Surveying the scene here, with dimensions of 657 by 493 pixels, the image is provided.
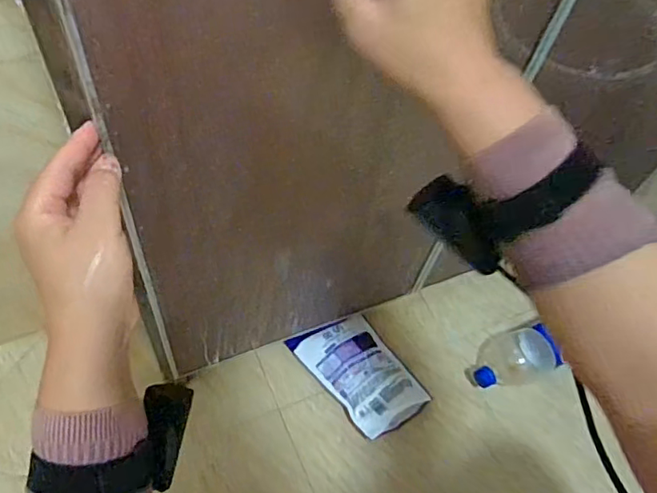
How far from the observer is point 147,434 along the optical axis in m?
0.344

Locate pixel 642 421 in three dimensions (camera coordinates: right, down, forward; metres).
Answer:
(0.171, 0.097, 0.318)

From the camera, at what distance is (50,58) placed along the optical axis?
333 millimetres

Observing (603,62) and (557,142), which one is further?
(603,62)

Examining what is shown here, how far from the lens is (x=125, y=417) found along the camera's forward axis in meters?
0.320

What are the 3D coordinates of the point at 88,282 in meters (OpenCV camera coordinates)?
(-0.138, 0.021, 0.306)

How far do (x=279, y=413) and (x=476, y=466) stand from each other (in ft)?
0.949

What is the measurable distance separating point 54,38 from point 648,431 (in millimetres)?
405

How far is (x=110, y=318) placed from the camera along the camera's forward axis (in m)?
0.314

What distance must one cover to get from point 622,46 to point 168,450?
33.86 inches

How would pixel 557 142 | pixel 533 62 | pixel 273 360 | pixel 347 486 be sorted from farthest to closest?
pixel 273 360 → pixel 347 486 → pixel 533 62 → pixel 557 142

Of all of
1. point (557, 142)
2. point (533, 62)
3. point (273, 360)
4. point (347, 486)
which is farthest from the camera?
point (273, 360)

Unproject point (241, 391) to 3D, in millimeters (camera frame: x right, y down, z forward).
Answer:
(-132, 219, 815)

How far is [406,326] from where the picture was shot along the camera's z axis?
2.970ft

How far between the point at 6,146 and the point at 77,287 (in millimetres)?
338

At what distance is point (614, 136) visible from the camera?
916mm

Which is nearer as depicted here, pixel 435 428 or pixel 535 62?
pixel 535 62

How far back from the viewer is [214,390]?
0.805 metres

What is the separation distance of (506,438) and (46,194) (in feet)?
2.360

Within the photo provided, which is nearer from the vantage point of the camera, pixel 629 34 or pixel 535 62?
pixel 535 62

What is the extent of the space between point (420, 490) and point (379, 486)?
58mm

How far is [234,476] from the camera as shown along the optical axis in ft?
2.466

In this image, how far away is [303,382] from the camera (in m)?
0.834
